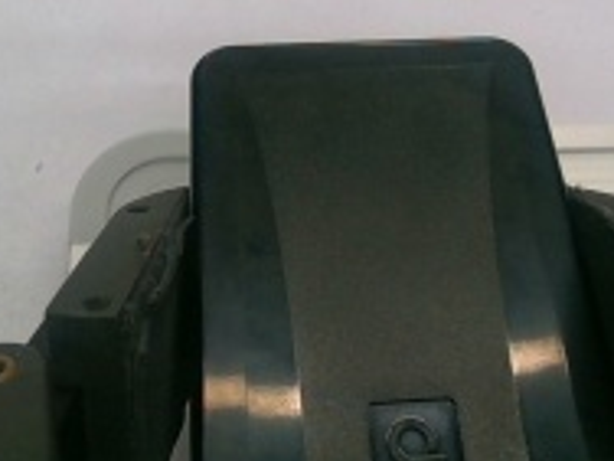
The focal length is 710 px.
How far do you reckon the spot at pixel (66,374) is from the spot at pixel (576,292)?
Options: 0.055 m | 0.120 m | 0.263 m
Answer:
0.055 m
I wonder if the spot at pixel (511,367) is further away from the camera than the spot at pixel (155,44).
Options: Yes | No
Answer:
No
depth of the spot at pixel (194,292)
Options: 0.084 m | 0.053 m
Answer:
0.084 m
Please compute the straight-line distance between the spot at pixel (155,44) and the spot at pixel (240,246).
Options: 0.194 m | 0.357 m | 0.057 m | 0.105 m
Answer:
0.105 m
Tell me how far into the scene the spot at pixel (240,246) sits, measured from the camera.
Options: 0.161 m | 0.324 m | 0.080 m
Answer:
0.080 m
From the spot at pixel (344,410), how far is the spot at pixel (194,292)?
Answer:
0.024 m
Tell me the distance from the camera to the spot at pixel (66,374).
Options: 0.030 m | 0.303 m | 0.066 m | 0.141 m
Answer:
0.066 m
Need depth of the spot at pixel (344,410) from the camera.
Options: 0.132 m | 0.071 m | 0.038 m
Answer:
0.071 m
